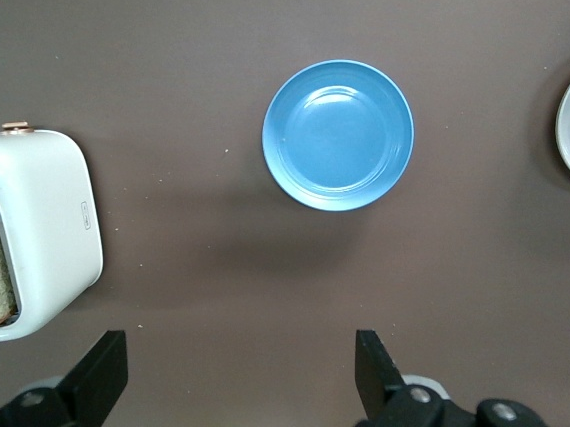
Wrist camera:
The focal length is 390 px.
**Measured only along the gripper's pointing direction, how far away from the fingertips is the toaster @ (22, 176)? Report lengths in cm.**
Looks like 24.5 cm.

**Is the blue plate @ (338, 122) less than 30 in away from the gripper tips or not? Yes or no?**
yes

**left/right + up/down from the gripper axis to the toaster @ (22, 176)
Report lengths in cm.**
The in-plane displacement from the gripper axis to the toaster @ (22, 176) amounts to 24.7 cm left and 5.6 cm up.

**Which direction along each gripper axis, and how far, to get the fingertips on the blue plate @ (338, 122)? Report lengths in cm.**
Move 10.5 cm right, 12.3 cm up and 37.1 cm forward.

